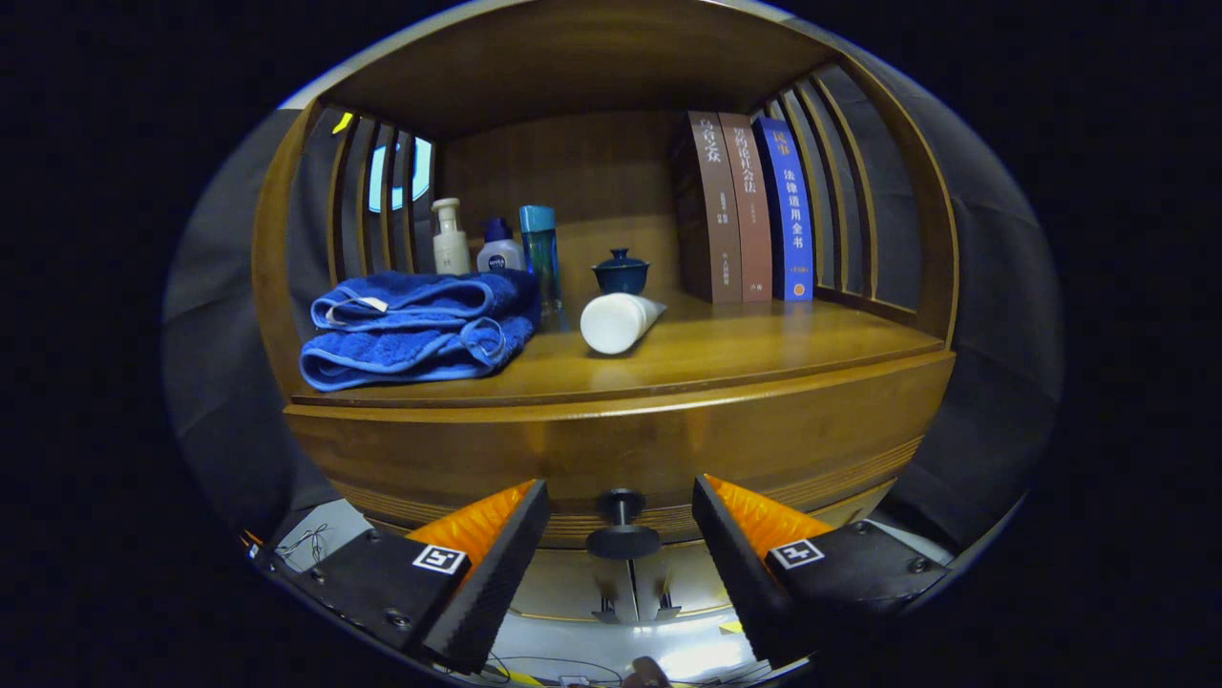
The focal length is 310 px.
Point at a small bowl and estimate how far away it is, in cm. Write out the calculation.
Location: (621, 273)
Opposite edges: (594, 271), (646, 271)
Size in pixels = 646 - 594 = 52 px
True size: about 6.1 cm
Distance from the camera = focal length * true size / size in pixels = 310 * 6.1 / 52 = 36.4 cm
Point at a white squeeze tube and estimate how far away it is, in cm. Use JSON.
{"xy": [621, 313], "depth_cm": 17.5}
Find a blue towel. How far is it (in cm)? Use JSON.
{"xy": [413, 347], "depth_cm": 16.0}
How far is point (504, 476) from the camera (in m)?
0.143
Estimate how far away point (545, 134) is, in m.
0.367
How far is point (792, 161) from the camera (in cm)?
24.5
